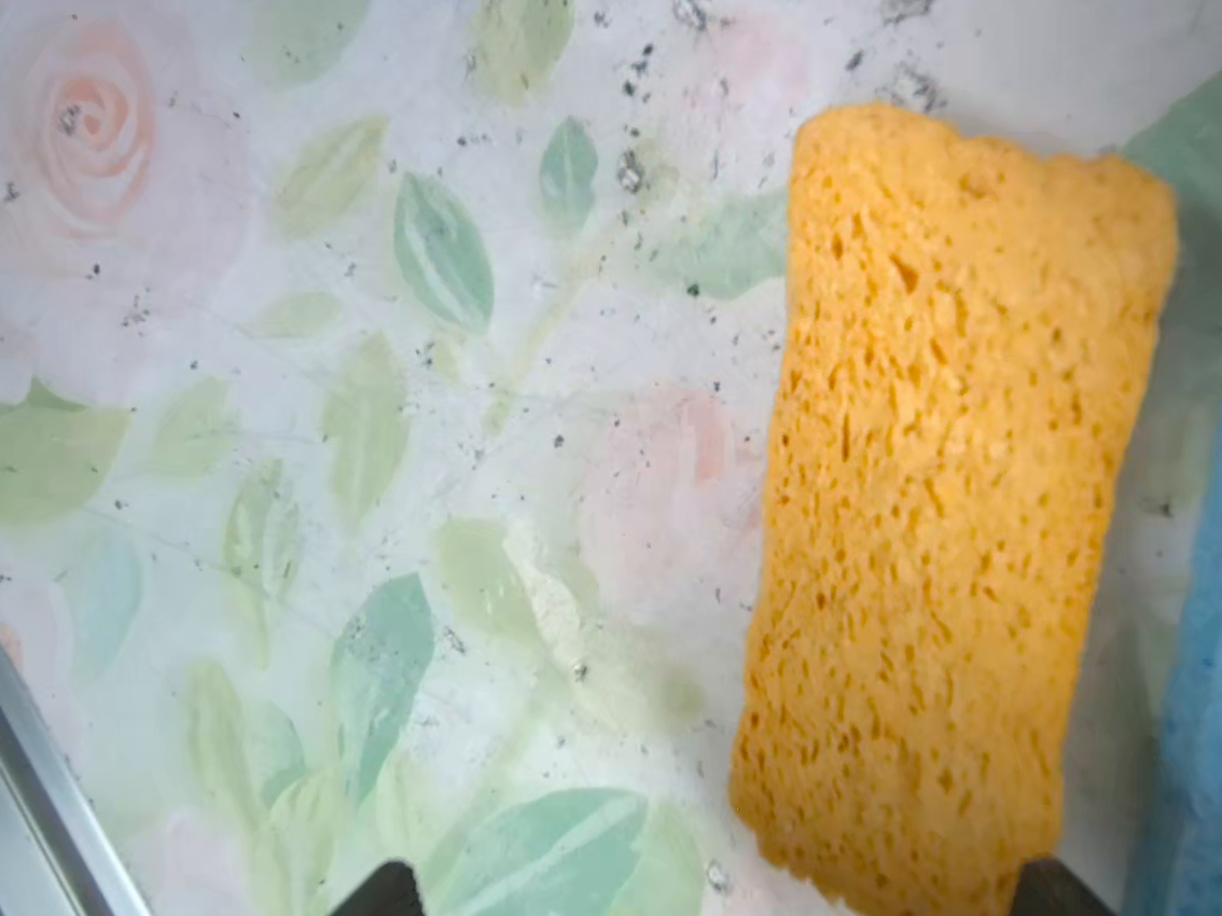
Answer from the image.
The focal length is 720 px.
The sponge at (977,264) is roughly 47 mm across.
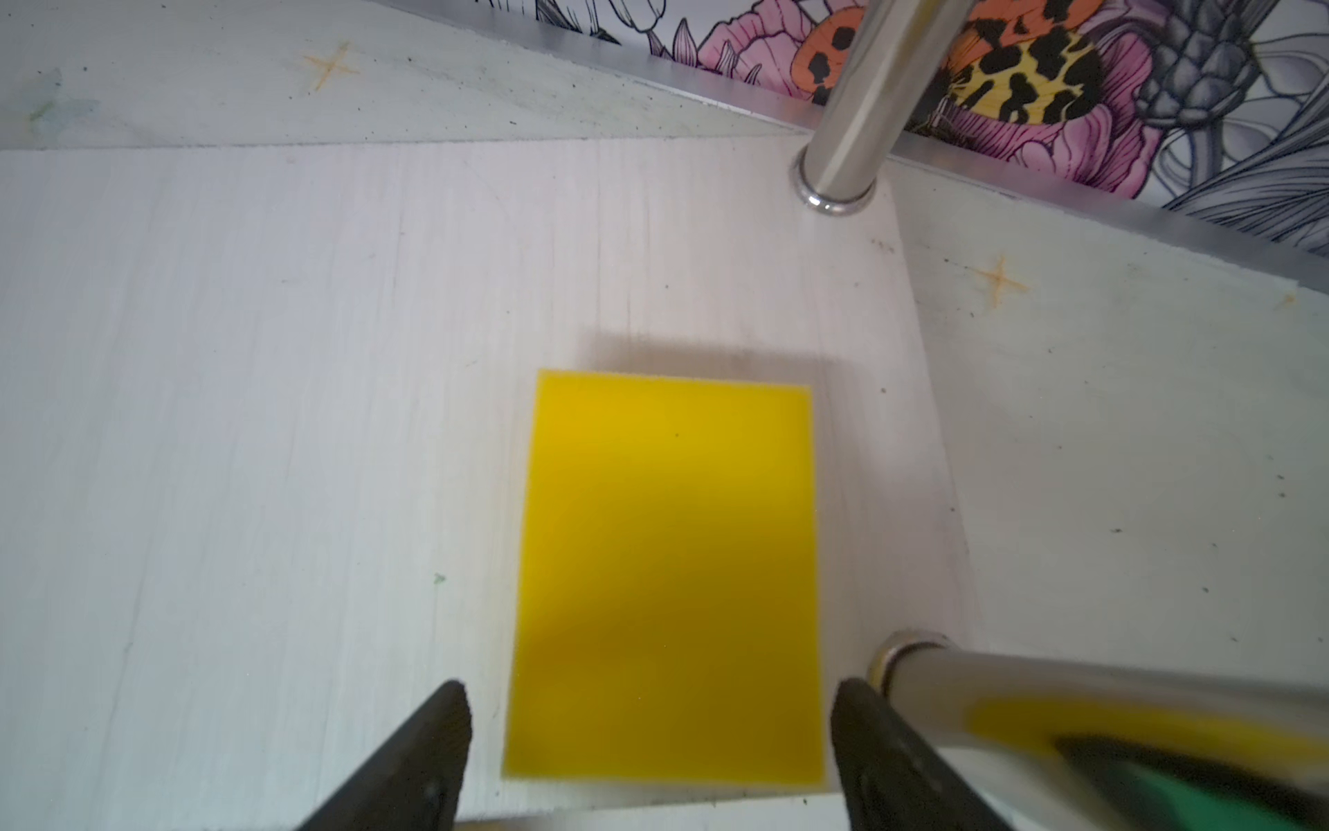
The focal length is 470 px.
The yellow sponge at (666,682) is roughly 69 mm across.
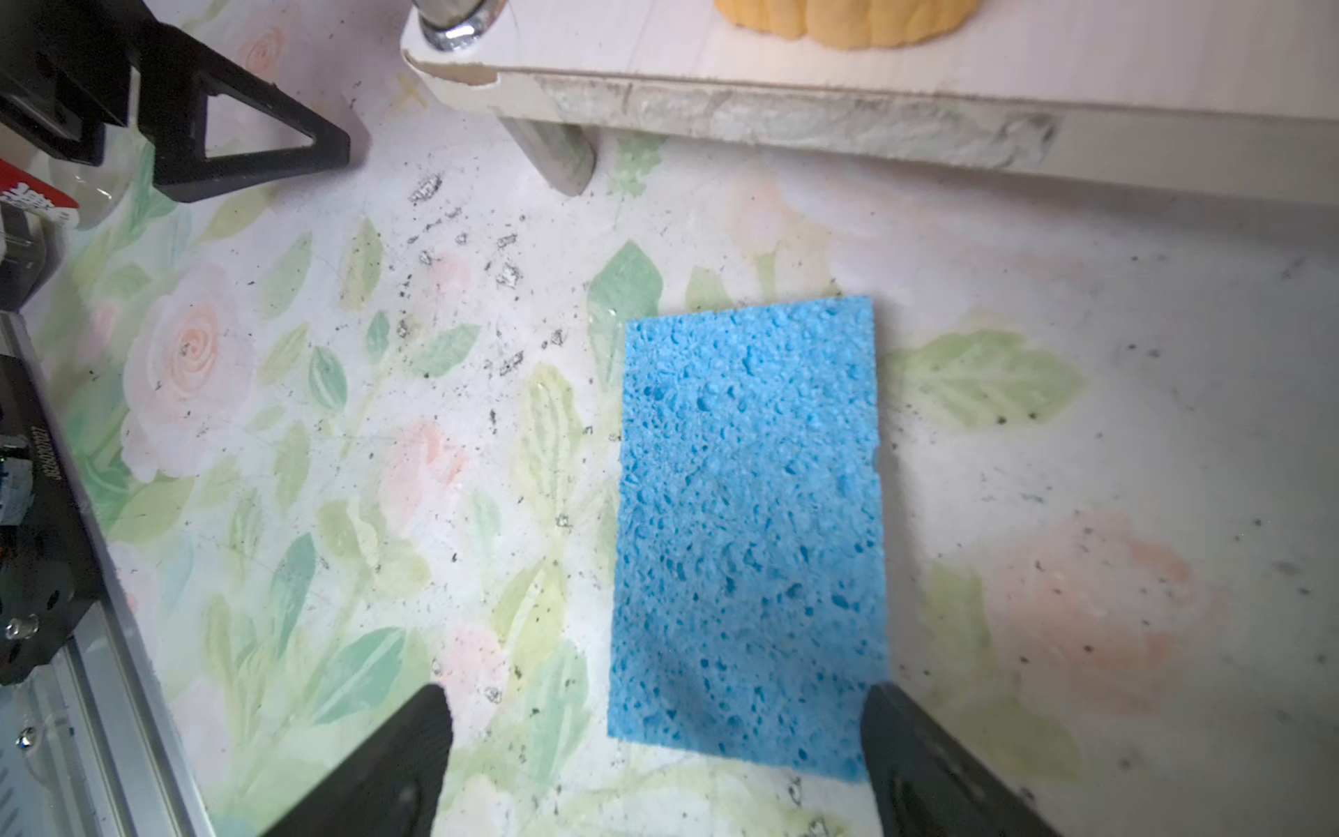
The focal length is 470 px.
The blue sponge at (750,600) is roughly 74 mm across.
